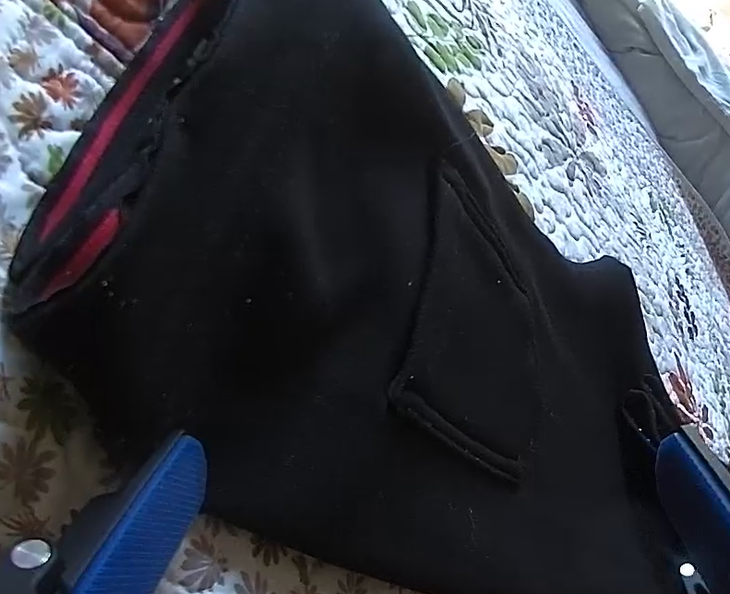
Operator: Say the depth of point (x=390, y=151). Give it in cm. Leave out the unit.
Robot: 17
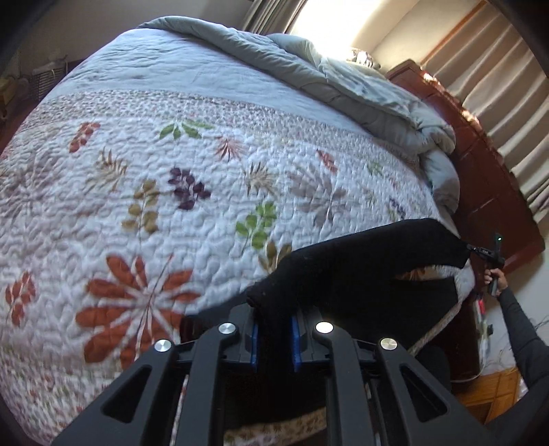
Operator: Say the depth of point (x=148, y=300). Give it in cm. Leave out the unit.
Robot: 21
